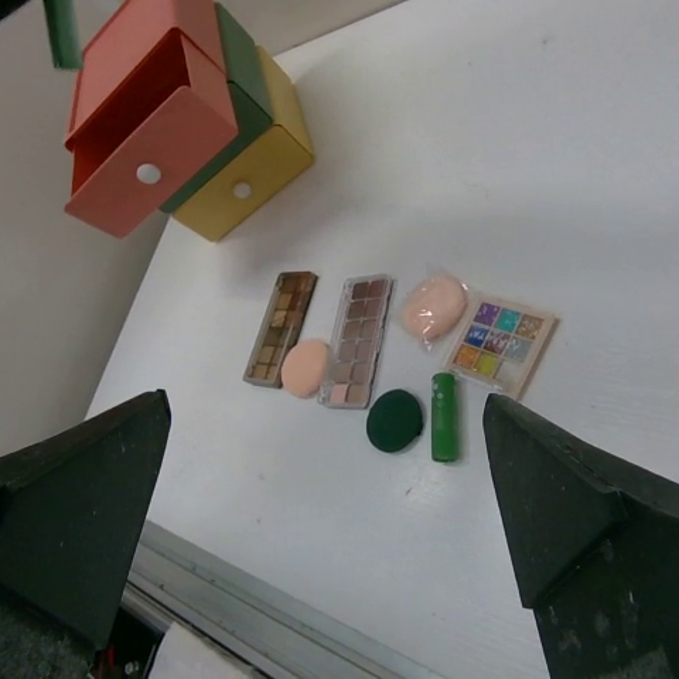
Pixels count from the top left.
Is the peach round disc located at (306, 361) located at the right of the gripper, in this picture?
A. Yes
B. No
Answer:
B
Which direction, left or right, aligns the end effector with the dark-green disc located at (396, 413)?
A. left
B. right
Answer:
B
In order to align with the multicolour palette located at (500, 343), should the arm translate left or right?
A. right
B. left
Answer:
A
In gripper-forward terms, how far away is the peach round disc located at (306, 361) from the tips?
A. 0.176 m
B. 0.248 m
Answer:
B
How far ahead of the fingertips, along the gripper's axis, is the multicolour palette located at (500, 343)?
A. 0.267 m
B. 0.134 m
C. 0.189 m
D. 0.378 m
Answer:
C
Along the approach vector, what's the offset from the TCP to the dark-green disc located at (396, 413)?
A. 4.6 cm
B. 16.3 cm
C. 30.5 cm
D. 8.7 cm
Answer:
B
